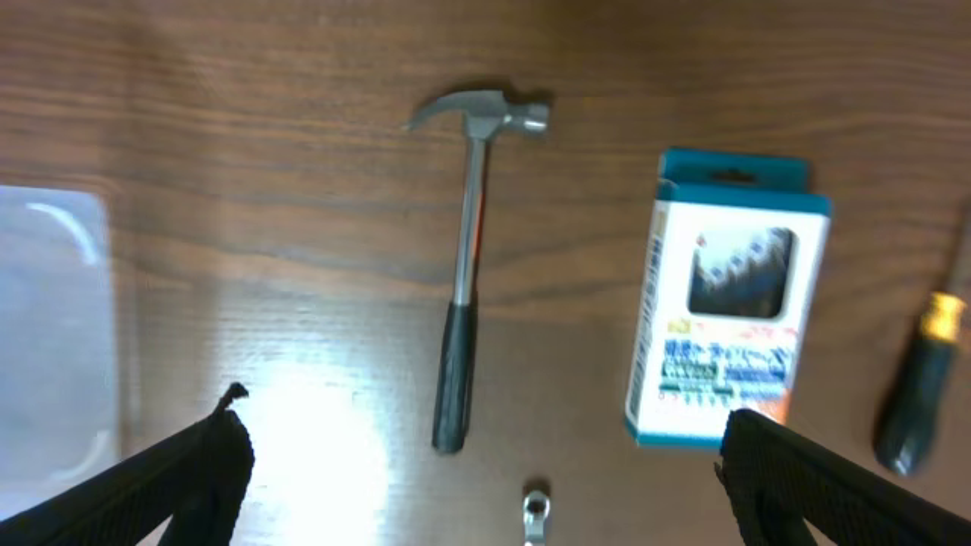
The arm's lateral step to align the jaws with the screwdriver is 23 cm to the right.
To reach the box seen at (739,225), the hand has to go right.
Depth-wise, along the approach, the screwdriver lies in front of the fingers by 13 cm.
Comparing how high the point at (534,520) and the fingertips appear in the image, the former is lower.
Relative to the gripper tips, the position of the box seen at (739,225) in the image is higher.
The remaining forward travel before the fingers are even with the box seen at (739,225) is 15 cm.
